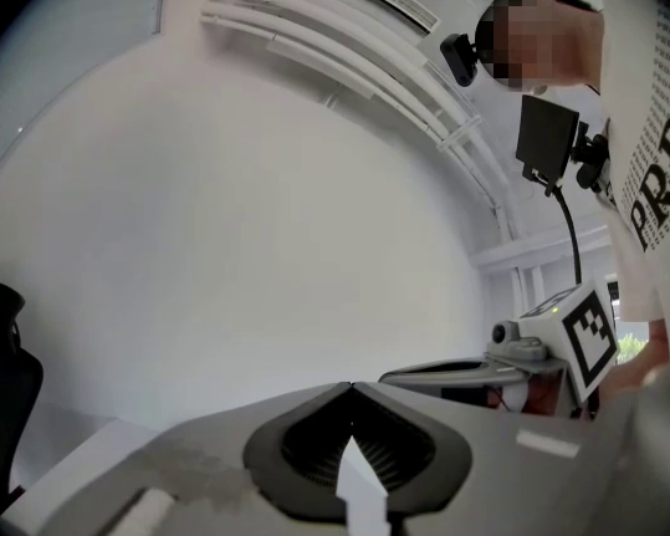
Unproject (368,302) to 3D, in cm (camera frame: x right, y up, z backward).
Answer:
(16.4, -17.0, -89.6)

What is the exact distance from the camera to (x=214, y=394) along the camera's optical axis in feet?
1.663

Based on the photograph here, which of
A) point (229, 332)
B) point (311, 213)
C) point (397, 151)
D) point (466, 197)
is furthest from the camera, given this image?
point (466, 197)

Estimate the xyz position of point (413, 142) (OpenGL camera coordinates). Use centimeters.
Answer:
(75.9, 126.5, -161.2)

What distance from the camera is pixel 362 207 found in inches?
40.96

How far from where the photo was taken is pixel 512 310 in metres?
1.412

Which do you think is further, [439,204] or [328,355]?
[439,204]

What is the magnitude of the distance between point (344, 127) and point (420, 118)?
615 millimetres

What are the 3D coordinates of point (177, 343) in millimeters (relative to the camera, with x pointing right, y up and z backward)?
(-541, -246, -503)

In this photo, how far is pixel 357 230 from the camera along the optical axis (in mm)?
977

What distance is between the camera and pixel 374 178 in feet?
3.816

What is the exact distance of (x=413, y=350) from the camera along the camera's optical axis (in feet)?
3.141

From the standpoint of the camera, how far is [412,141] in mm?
1605

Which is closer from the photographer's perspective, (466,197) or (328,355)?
(328,355)

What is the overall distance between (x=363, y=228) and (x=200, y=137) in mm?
951

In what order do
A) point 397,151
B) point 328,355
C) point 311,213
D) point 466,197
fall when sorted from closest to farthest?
point 328,355 → point 311,213 → point 397,151 → point 466,197

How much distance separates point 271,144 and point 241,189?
335mm

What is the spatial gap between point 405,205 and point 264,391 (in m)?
1.339

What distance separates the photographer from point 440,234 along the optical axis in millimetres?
1377

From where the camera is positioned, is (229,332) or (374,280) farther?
(374,280)

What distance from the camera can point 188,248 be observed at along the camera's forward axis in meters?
0.601

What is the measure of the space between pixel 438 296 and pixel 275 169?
4.087 feet

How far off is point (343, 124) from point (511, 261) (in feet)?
5.928
